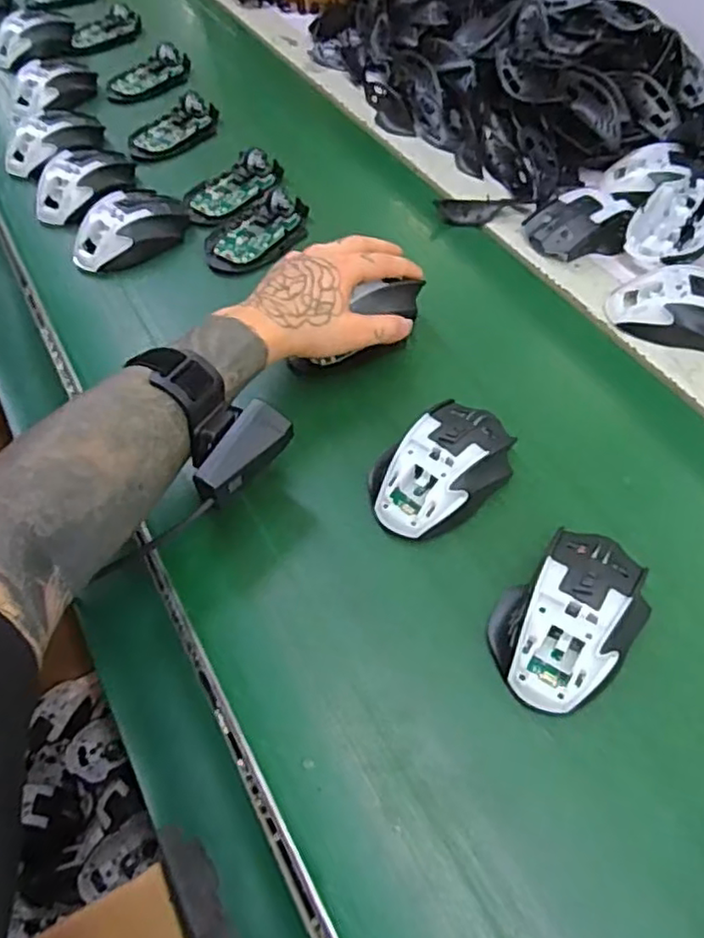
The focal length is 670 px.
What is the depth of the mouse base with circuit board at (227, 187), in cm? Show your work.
Edge pixels: (190, 219), (275, 159)
Actual span ≈ 10.5 cm
Span in pixels = √((275 - 190)² + (219 - 159)²) = 104 px
Distance from the camera = focal length · actual span / span in pixels = 670 · 10.5 / 104 = 67.6 cm
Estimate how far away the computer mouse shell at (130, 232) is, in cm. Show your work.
Edge pixels: (72, 258), (186, 207)
Actual span ≈ 11.9 cm
Span in pixels = √((186 - 72)² + (258 - 207)²) = 125 px
Distance from the camera = focal length · actual span / span in pixels = 670 · 11.9 / 125 = 63.8 cm
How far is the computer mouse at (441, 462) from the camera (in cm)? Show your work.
Edge pixels: (382, 529), (497, 418)
Actual span ≈ 11.1 cm
Span in pixels = √((497 - 382)² + (529 - 418)²) = 160 px
Distance from the camera = focal length · actual span / span in pixels = 670 · 11.1 / 160 = 46.5 cm
